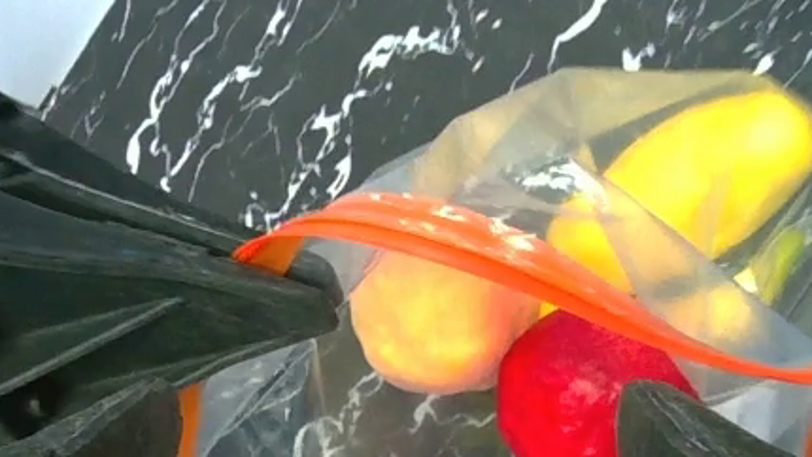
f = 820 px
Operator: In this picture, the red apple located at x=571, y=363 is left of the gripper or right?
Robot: right
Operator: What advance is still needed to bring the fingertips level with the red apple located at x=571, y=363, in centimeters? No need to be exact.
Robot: 8 cm
